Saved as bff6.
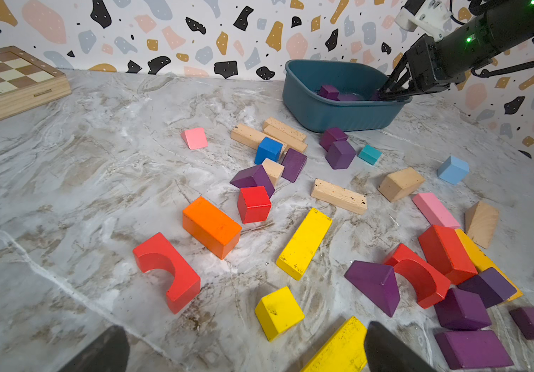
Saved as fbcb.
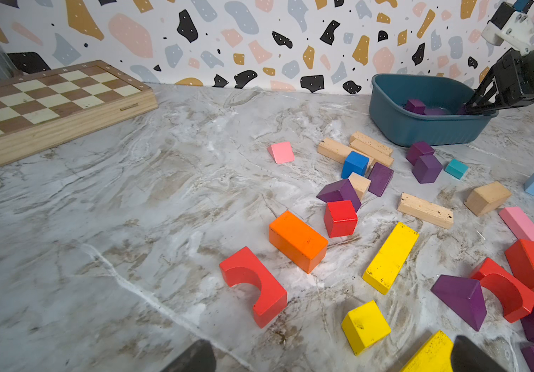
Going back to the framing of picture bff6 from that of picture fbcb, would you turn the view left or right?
right
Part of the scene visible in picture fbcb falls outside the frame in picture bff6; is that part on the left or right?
left
